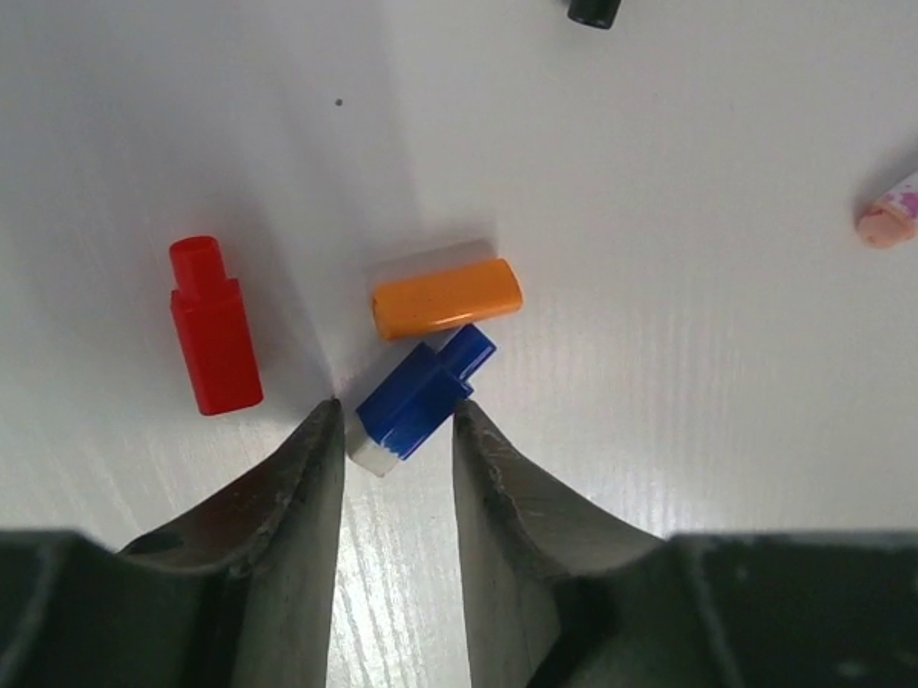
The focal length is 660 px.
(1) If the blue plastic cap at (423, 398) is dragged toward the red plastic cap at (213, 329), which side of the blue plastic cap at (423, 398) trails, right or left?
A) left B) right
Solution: B
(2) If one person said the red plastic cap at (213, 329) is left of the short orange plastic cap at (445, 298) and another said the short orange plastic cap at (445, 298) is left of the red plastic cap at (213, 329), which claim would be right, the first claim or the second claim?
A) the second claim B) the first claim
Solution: B
